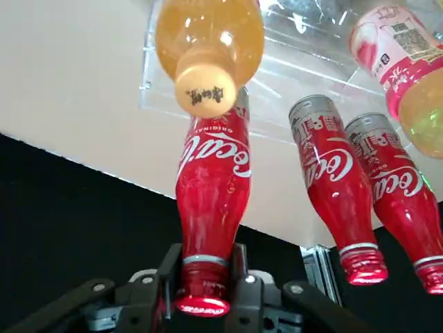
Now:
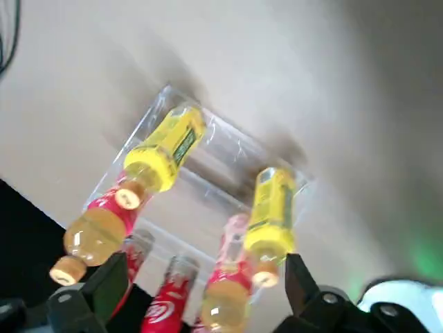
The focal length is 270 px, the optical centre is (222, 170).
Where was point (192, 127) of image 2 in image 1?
out of view
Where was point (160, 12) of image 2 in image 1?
out of view
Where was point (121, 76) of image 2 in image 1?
out of view
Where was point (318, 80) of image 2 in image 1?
out of view
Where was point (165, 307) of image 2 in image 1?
[340, 157]
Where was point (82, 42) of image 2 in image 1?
out of view
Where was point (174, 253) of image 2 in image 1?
hidden
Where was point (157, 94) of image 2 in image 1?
out of view
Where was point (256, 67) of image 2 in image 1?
out of view
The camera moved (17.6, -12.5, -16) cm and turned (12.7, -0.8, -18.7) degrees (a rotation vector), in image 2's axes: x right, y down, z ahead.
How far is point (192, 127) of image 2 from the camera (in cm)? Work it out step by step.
Match in image 1: out of view, so can't triangulate
Estimated depth ≈ 42.5 cm
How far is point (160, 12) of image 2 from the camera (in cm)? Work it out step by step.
Match in image 1: out of view, so can't triangulate
Estimated depth ≈ 39.3 cm
